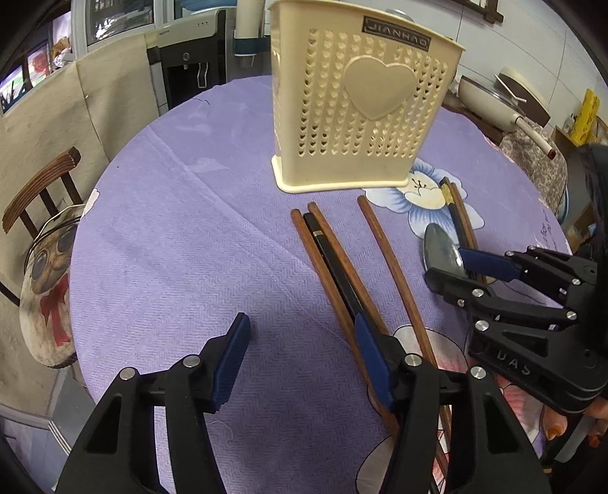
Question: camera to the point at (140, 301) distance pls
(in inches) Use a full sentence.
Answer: The depth of the point at (140, 301) is 5.0 inches.

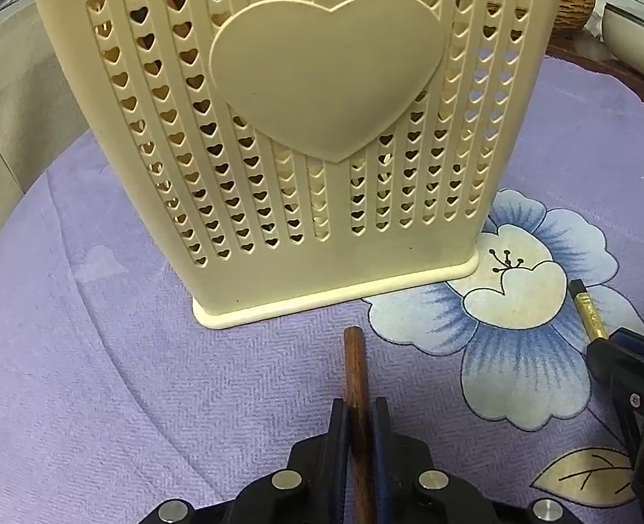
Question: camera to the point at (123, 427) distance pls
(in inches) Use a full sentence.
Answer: The depth of the point at (123, 427) is 4.9 inches.

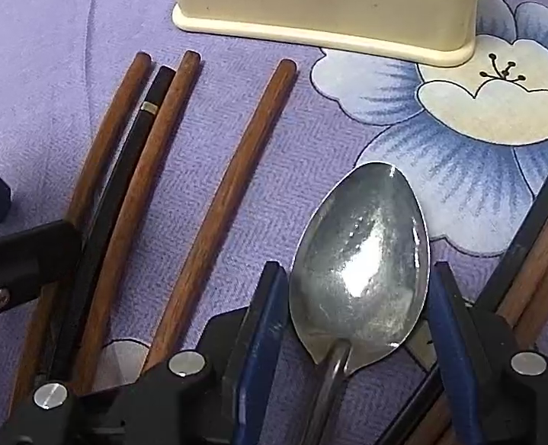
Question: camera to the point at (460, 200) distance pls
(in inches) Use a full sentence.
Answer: The depth of the point at (460, 200) is 5.4 inches.

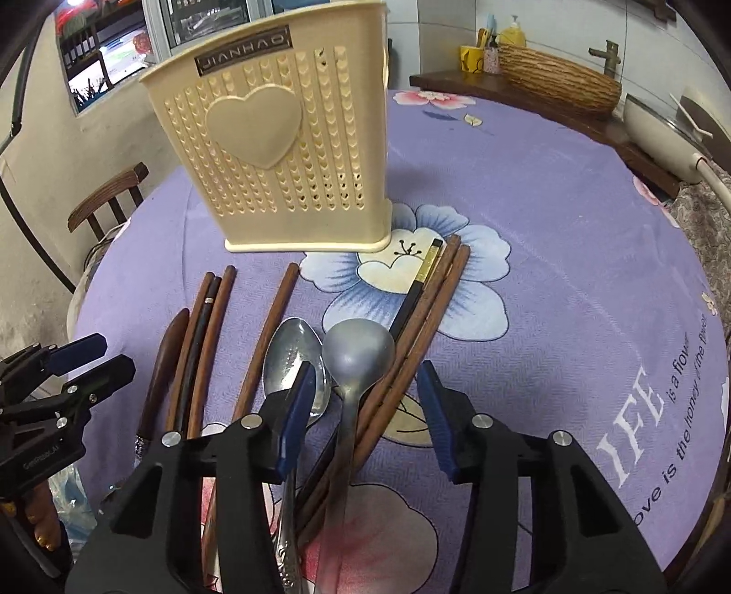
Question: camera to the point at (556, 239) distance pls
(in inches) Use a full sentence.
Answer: The depth of the point at (556, 239) is 7.2 inches.

